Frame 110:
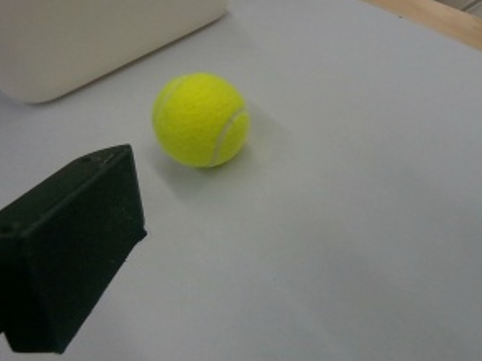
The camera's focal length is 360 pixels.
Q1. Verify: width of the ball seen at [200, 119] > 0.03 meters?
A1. Yes

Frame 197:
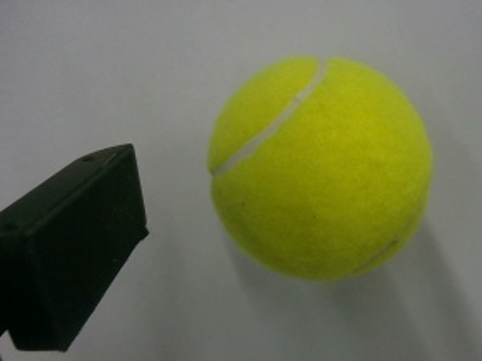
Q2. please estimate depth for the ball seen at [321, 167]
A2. 0.080 meters

